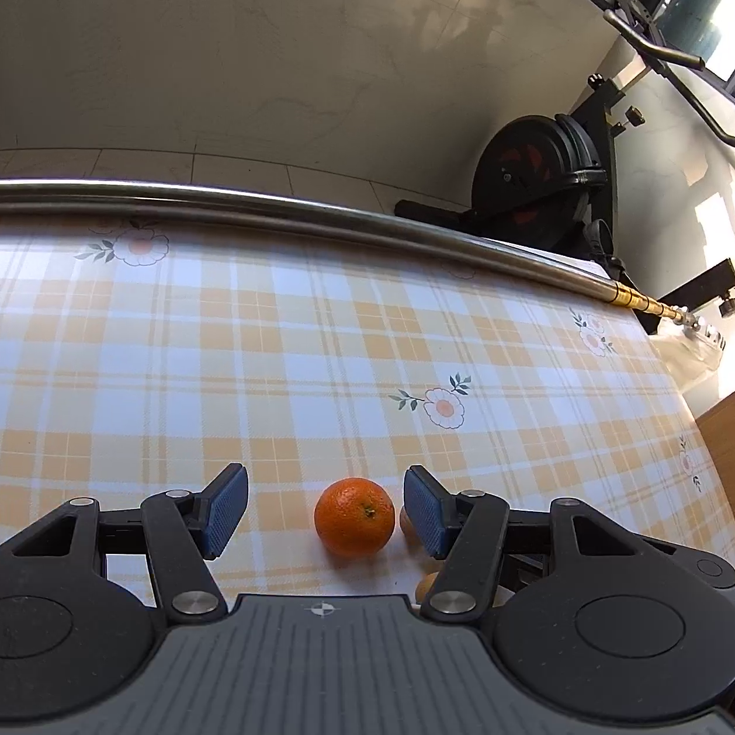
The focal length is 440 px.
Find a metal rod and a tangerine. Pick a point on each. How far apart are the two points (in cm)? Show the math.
Metal rod: pixel (207, 205), depth ≈ 28.9 cm
Tangerine: pixel (353, 515), depth ≈ 18.4 cm
Difference across the image ≈ 20.4 cm
Depth difference = 28.9 − 18.4 = 10.5 cm
Distance = √(difference across the image² + depth difference²) = √(20.4² + 10.5²) = 22.9 cm
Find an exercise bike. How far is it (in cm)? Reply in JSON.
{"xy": [544, 184], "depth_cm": 100.5}
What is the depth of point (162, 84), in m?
0.967
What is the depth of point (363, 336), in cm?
28.8
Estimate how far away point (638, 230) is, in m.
1.000
